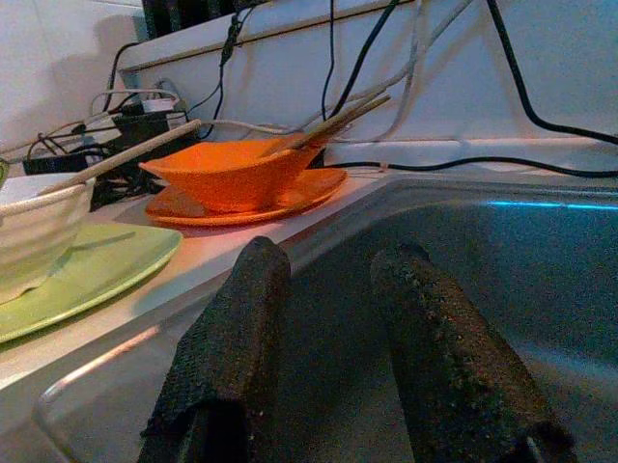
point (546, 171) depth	0.387 metres
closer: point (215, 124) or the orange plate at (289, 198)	the orange plate at (289, 198)
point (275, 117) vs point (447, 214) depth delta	0.216 metres
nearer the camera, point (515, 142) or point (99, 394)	point (99, 394)
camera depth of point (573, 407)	0.323 metres
